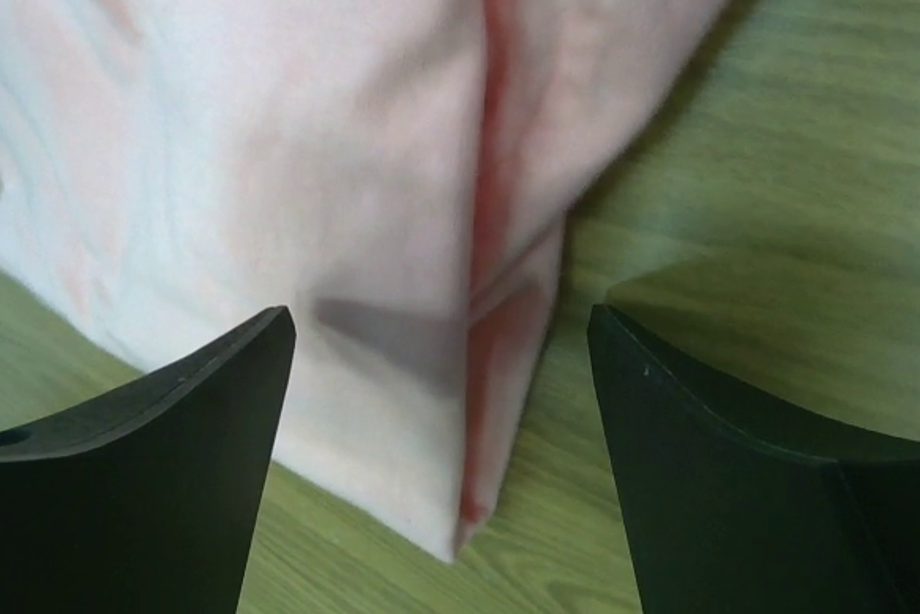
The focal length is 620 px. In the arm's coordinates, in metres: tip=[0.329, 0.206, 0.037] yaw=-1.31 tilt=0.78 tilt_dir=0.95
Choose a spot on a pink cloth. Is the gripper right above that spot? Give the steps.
Pink cloth: at (327, 86)
Where the gripper would land: (438, 320)
Error right in the image: about -0.014 m
Error up in the image: about 0.055 m
Image right, in the arm's axes = (cos(yaw), sin(yaw)) = (cos(-1.31), sin(-1.31)) = (0.258, -0.966)
Image up, in the arm's axes = (-sin(yaw), cos(yaw)) = (0.966, 0.258)
Move = error right * image right + error up * image up = -0.014 * (0.258, -0.966) + 0.055 * (0.966, 0.258) = (0.050, 0.028) m
New position = tip + move = (0.329, 0.206) + (0.050, 0.028) = (0.379, 0.234) m
Distance to move = sqrt(0.050^2 + 0.028^2) = 0.057 m
Lined up (within 0.02 m)? 0.057 >= 0.02, so no
